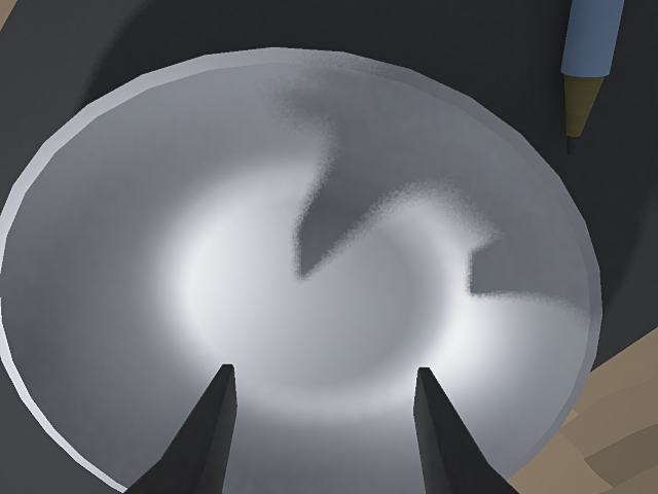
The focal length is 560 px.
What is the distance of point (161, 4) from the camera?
0.139 meters

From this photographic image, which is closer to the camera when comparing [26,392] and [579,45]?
[579,45]

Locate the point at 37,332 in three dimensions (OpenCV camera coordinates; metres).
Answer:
(-0.083, 0.024, 0.159)

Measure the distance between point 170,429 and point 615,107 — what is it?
17.0 centimetres

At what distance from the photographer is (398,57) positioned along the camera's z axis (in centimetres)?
14.4

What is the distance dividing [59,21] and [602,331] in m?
0.187

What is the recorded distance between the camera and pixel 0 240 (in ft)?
0.449

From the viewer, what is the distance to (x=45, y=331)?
0.161 meters

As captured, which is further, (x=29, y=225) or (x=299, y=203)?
(x=299, y=203)

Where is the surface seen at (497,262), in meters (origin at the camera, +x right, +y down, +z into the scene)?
(0.048, 0.005, 0.160)

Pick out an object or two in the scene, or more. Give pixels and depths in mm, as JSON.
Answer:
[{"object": "bowl", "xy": [294, 273], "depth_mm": 172}]

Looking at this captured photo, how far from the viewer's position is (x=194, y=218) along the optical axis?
0.163 m

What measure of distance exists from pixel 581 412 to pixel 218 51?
0.574ft

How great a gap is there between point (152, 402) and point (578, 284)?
13.8 cm

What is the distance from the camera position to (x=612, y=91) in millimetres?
148

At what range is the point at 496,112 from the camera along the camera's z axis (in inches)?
5.94

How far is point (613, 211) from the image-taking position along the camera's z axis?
0.165 m

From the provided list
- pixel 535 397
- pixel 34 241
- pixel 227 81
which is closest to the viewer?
pixel 227 81
